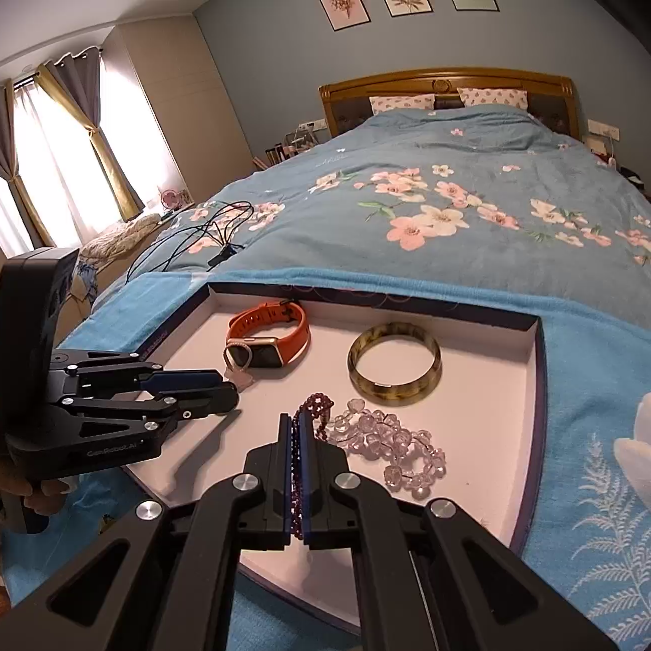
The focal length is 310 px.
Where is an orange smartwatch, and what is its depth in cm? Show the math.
Position in the image: (244, 351)
Edge pixels: (226, 340), (309, 330)
Size in the image = sqrt((309 - 226)**2 + (340 - 330)**2) = 84 px
Actual size ~ 6.2 cm
Depth = focal length * actual size / size in the image = 310 * 6.2 / 84 = 22.9 cm
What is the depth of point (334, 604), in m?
0.103
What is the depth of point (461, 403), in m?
0.158
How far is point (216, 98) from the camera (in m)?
2.014
